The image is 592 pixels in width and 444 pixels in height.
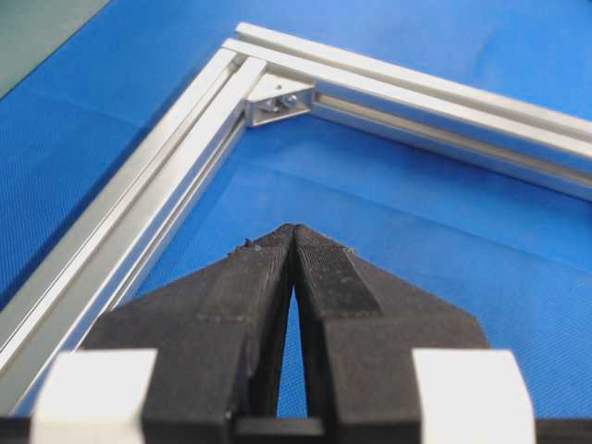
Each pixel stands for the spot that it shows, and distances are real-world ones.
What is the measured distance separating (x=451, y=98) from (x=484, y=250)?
78 mm

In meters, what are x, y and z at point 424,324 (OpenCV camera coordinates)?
(0.017, 0.013, 0.073)

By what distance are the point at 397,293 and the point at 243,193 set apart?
0.678 ft

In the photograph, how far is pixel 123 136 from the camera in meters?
0.308

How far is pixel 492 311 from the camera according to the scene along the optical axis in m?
0.255

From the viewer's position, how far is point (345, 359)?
0.220 feet

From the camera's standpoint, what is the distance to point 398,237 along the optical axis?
27.6cm

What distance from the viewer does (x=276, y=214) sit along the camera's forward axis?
11.04 inches

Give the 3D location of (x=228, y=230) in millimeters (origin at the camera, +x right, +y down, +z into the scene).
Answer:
(-26, 6, 273)

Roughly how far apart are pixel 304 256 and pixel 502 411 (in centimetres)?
5.9

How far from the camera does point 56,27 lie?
366 mm

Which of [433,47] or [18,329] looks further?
[433,47]

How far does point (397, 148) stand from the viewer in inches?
12.35

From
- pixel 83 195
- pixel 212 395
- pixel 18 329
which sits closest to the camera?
pixel 212 395

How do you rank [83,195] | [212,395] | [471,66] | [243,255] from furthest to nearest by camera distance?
[471,66] → [83,195] → [243,255] → [212,395]

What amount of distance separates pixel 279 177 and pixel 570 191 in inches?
5.72

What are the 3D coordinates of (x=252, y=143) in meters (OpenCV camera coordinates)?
(-0.018, -0.039, 0.310)

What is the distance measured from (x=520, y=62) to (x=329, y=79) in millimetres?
147

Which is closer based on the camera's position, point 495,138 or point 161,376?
point 161,376

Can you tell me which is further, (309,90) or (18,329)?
(309,90)

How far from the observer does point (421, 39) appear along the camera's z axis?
38.2 centimetres

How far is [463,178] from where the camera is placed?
30.2 centimetres
